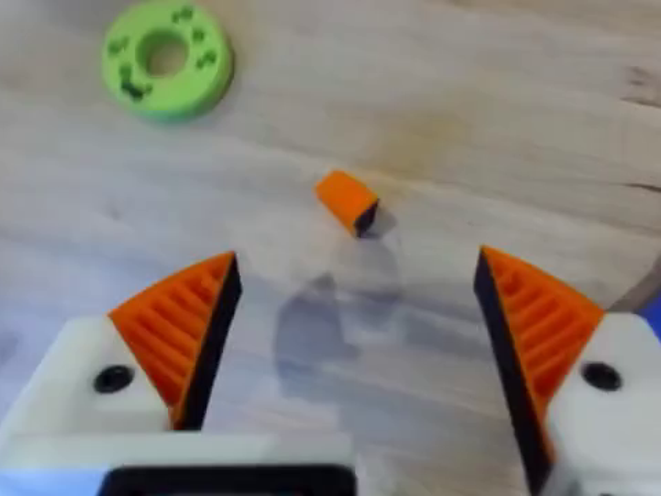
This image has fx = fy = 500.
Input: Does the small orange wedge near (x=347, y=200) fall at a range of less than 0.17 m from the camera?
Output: no
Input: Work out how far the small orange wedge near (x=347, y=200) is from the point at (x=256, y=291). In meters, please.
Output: Measured in 3D, the distance from the small orange wedge near (x=347, y=200) to the point at (x=256, y=291) is 0.116 m.
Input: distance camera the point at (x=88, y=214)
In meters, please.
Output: The depth of the point at (x=88, y=214) is 0.368 m.
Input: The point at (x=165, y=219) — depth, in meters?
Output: In this image, the depth of the point at (x=165, y=219) is roughly 0.364 m.
